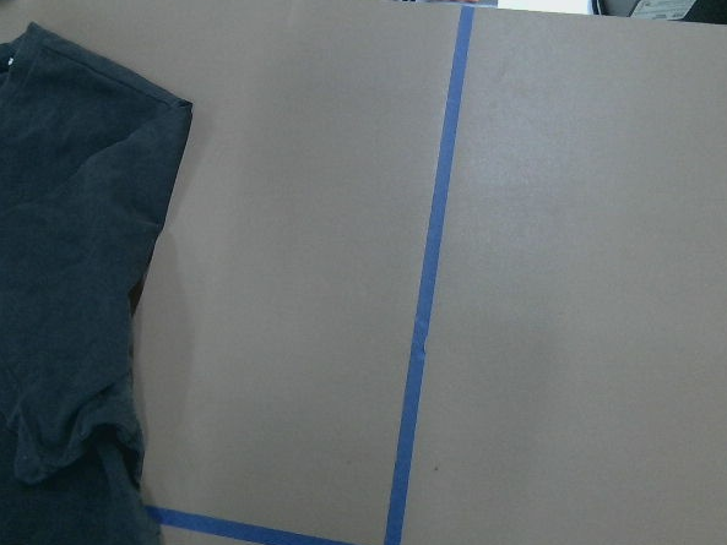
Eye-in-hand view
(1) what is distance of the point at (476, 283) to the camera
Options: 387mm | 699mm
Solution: 387mm
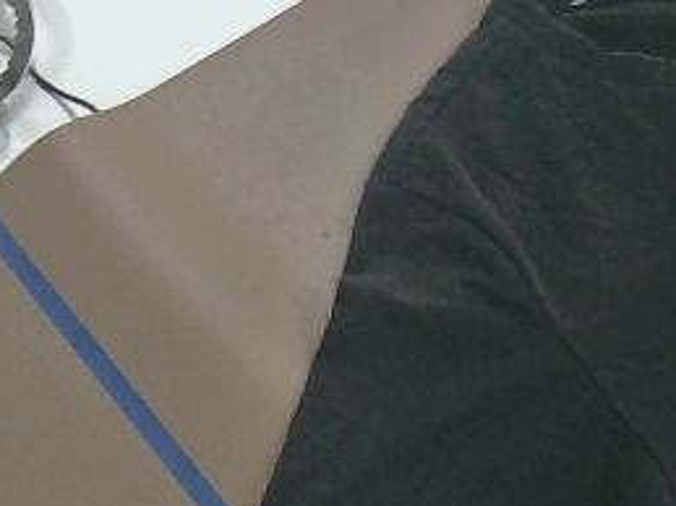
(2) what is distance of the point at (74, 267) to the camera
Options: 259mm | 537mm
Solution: 537mm
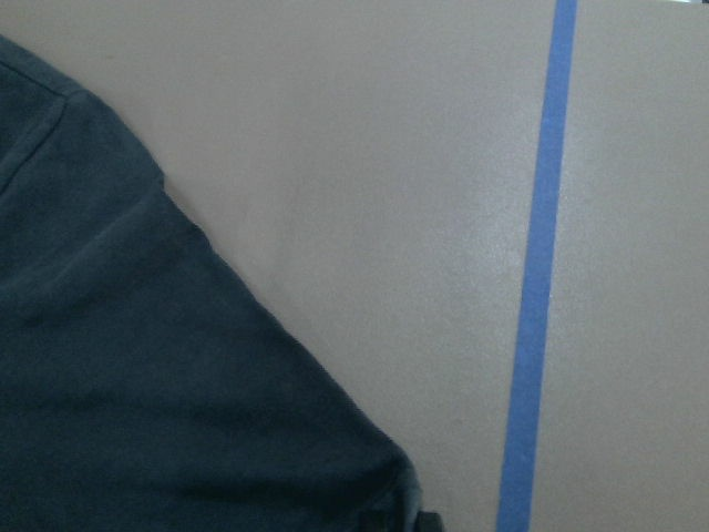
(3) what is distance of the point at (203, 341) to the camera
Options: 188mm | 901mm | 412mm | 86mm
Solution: 188mm
